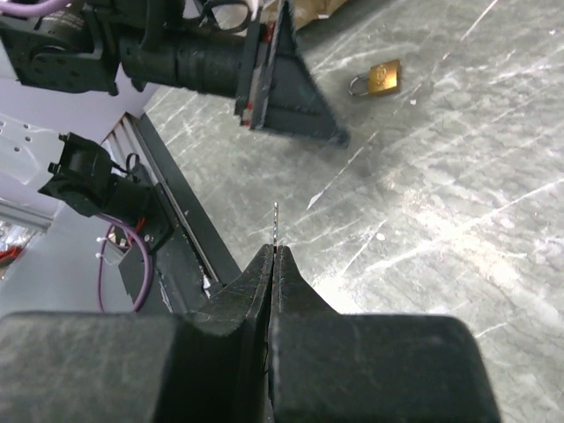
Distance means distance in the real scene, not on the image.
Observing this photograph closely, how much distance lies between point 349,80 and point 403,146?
0.124 m

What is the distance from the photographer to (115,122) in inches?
29.42

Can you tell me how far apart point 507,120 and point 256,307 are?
0.296 metres

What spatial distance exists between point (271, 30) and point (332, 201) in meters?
0.167

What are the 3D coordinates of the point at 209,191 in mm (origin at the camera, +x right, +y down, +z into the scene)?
(-109, -25, 480)

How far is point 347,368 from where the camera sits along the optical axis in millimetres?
31

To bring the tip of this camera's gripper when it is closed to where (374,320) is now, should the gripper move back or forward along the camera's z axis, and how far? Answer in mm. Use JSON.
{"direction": "back", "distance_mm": 116}

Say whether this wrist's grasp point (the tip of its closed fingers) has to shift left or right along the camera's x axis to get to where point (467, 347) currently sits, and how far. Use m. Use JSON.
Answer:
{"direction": "right", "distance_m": 0.022}

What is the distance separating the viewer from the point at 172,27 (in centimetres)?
27.9

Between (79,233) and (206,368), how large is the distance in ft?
2.365

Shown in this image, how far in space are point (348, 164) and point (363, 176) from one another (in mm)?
25

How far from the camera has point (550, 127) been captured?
26.6 centimetres

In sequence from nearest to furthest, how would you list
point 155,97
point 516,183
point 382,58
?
1. point 516,183
2. point 382,58
3. point 155,97

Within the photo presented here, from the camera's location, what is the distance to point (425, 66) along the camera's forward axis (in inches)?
13.92

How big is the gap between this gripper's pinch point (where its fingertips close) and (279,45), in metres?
0.182

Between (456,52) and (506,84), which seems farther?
(456,52)

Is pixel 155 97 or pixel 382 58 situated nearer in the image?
pixel 382 58

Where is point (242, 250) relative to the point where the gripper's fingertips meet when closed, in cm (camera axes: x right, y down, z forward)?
(-4.7, 2.9, 25.3)

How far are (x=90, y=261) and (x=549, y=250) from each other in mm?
633

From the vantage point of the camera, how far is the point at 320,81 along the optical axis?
0.436 metres

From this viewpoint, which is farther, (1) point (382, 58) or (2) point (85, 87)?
(1) point (382, 58)

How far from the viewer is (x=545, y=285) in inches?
9.10

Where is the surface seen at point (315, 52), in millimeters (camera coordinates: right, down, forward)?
(37, -210, 462)

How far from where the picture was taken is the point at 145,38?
0.899 ft

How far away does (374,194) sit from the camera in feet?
1.088

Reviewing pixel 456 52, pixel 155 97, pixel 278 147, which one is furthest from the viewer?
pixel 155 97

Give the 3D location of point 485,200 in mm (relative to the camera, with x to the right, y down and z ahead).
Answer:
(156, -7, 273)
